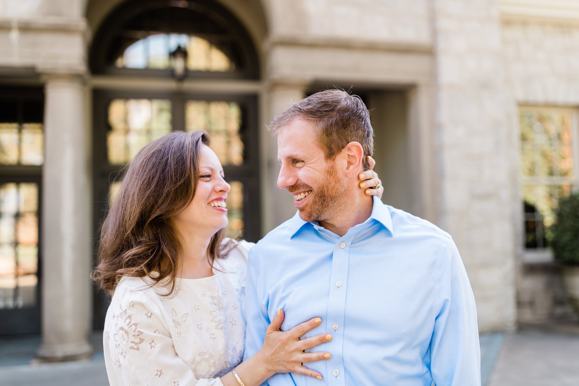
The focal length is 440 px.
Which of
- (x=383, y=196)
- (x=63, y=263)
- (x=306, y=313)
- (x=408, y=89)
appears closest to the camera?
(x=306, y=313)

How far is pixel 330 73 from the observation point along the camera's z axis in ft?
18.4

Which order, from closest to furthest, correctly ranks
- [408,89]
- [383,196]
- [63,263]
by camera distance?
1. [63,263]
2. [408,89]
3. [383,196]

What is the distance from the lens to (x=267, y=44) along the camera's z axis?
561 centimetres

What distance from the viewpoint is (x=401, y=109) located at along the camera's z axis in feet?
22.7

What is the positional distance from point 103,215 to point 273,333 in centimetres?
530

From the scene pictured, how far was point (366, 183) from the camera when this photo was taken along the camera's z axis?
1.73m

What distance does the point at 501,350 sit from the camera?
5.22 m

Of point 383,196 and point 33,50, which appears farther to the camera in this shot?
point 383,196

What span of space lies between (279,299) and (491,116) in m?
5.52

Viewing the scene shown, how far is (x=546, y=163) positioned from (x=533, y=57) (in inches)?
66.1

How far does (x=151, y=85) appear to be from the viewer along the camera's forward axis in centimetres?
650

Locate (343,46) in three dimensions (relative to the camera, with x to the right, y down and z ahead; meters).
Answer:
(0.69, -1.90, 5.63)

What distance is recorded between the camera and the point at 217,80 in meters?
6.66

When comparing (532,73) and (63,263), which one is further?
(532,73)

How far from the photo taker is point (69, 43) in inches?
193

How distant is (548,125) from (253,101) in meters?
4.76

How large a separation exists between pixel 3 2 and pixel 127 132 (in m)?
2.21

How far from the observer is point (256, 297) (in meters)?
1.80

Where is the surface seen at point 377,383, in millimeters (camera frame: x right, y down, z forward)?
(296, 642, 1464)

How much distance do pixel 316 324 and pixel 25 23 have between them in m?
5.01

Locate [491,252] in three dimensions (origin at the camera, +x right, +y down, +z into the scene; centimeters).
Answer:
(280, 83, 602)

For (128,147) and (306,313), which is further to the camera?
(128,147)
